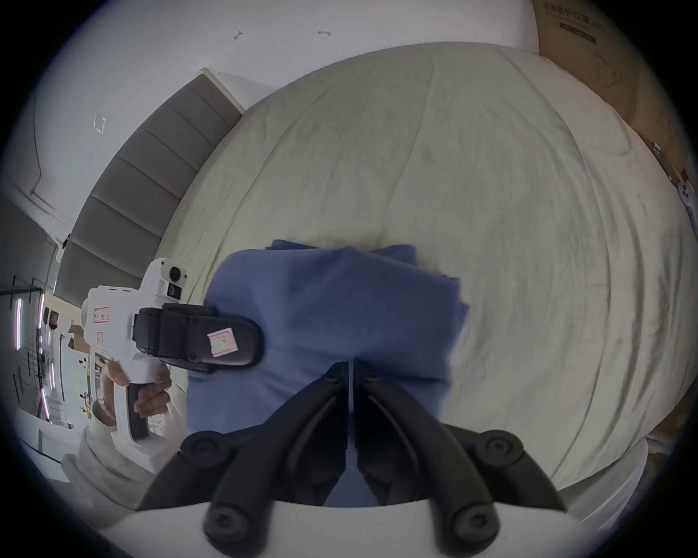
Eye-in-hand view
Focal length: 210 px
- How far from the surface at 479,124 is the surface at 432,246? Give it in inches.
= 7.6
- Estimate the camera's range to the surface at 432,246. Give it in inches.
= 6.1
- Which of the two, the surface at 462,161 or the surface at 452,400, is further from the camera?
= surface at 462,161
- What's the z-distance of the surface at 470,376 from the camera? Give it in inches.
= 4.5
- distance from camera to the surface at 479,124? Give it in inches.
= 6.9
- For this image, determine the depth of the surface at 280,143. Give it in inches.
= 13.0
